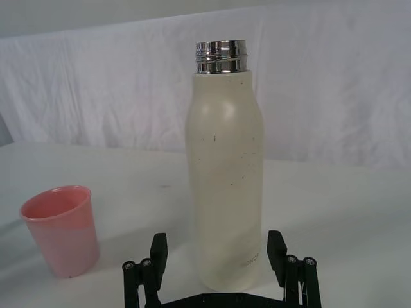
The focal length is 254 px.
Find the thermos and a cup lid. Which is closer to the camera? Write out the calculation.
Thermos: pixel (225, 173), depth ≈ 19.1 cm
Cup lid: pixel (60, 230), depth ≈ 24.7 cm
Comparison: 19.1 < 24.7
Closer to the camera: thermos
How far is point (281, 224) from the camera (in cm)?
34.6
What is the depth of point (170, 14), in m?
0.626
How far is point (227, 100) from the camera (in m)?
0.176
